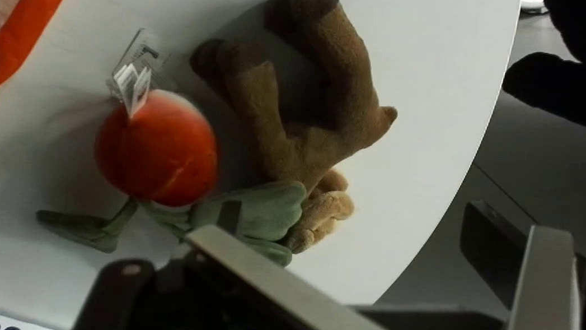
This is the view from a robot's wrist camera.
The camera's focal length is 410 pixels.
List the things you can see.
Round red plush, tags, brown plush, green fabric pieces, white table, gripper
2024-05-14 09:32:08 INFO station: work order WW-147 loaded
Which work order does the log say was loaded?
The log says work order WW-147 was loaded.
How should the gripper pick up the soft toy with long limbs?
Close gently around its body rather than pulling on a limb.
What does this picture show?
A gripper is reaching over a white table with a round red plush toy and a brown plush toy with long limbs lying on it.
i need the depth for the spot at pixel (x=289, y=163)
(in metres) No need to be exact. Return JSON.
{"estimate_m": 0.28}
